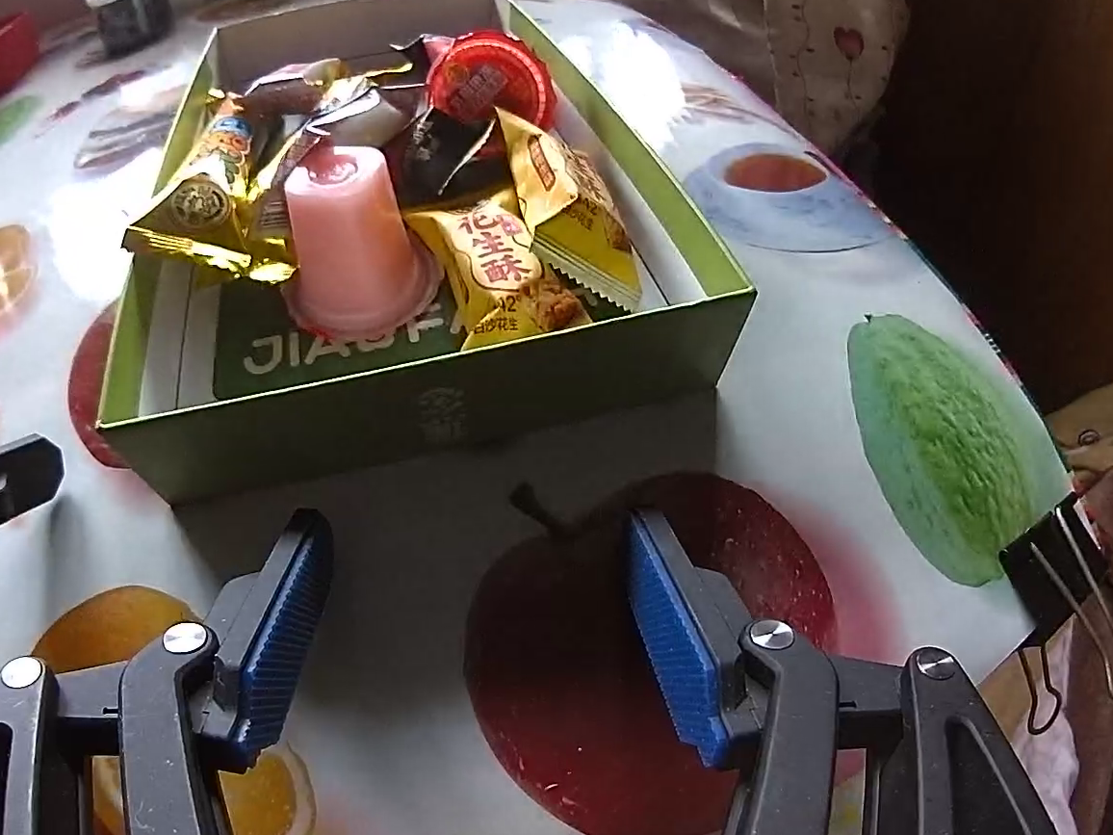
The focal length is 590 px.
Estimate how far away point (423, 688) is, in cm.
10.7
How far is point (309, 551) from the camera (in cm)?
10.6
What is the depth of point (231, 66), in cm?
26.2
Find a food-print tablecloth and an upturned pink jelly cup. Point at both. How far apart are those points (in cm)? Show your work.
Food-print tablecloth: at (810, 442), depth ≈ 13.6 cm
Upturned pink jelly cup: at (352, 234), depth ≈ 14.6 cm
Gap across the image ≈ 13.0 cm
Depth gap = 14.6 - 13.6 = 1.0 cm
Straight-line distance = sqrt(gap across the image^2 + depth gap^2) = sqrt(13.0^2 + 1.0^2) = 13.0 cm
